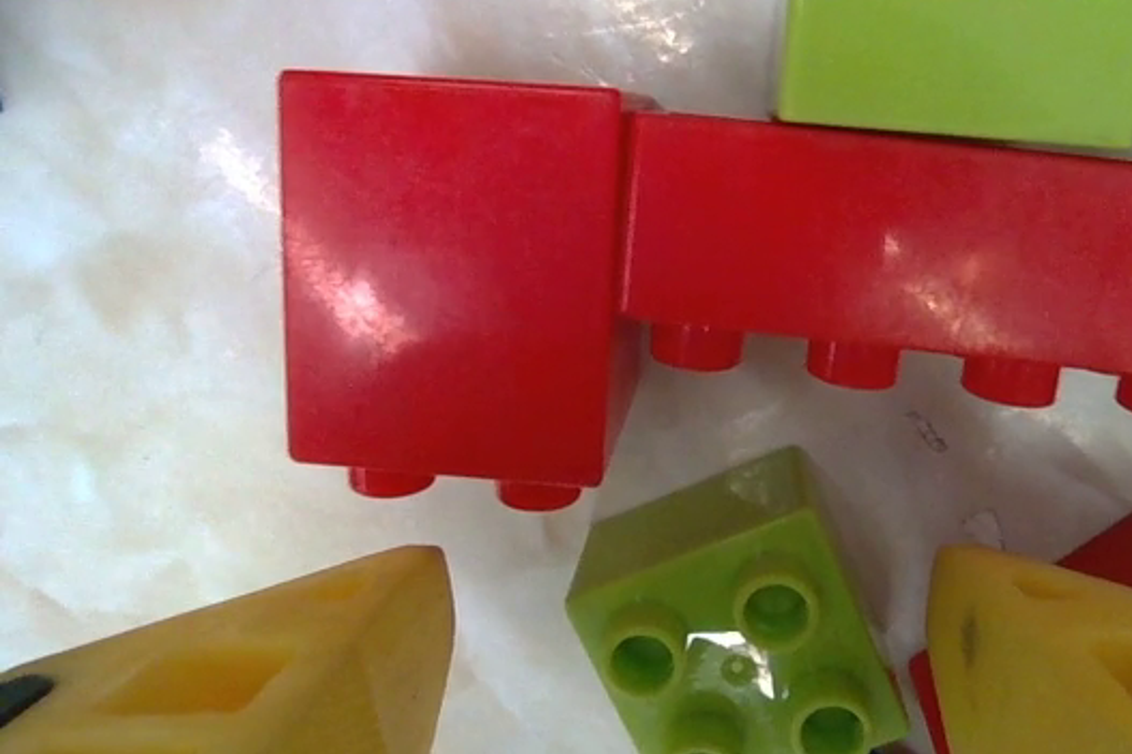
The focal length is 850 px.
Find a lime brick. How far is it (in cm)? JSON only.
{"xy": [714, 602], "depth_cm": 9.9}
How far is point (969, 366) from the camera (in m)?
0.085
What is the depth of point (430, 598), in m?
0.086
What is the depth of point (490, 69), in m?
0.106
